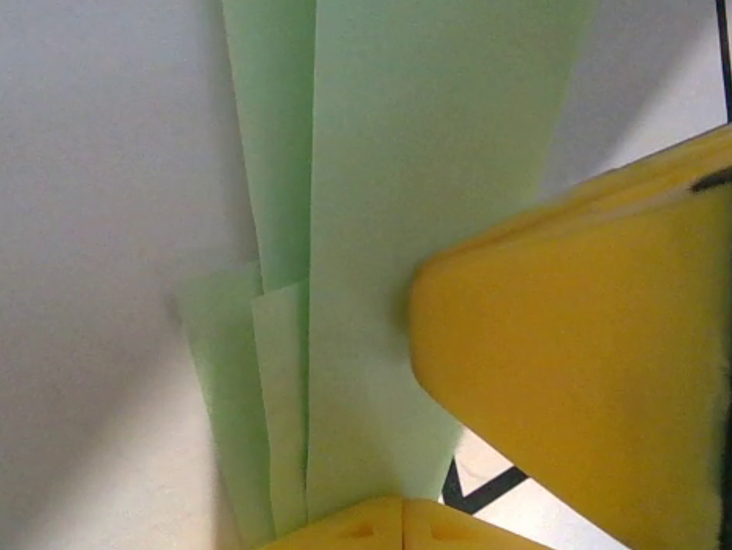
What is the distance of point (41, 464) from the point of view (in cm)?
6.9

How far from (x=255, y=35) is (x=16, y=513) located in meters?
0.063

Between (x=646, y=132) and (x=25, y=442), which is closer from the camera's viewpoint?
(x=25, y=442)

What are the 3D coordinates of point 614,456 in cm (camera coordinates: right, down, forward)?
(2.3, 1.6, 5.5)

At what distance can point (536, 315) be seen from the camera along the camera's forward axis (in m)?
0.060

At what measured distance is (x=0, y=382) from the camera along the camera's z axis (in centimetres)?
6.7

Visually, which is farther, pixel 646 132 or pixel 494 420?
pixel 646 132

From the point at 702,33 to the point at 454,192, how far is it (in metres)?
0.082

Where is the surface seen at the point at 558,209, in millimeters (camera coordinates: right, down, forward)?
(23, -8, 72)

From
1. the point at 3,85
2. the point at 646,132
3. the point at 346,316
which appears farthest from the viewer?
the point at 646,132

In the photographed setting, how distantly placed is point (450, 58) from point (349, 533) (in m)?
0.069

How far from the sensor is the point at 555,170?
11.1 cm

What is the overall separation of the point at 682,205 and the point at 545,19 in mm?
70

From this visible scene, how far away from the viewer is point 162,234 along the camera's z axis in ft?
0.248

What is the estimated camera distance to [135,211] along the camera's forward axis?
0.074 meters

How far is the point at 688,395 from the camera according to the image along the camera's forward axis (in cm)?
4.9

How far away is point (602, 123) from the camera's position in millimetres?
118

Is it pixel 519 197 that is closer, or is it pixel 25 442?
pixel 25 442

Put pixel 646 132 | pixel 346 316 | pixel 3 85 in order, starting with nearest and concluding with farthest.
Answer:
pixel 3 85
pixel 346 316
pixel 646 132

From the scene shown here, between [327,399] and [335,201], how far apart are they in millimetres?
27

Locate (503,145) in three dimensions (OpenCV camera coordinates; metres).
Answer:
(0.023, -0.021, 0.103)

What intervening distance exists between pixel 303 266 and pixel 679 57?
0.099 metres

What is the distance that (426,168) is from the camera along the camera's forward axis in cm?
9.2
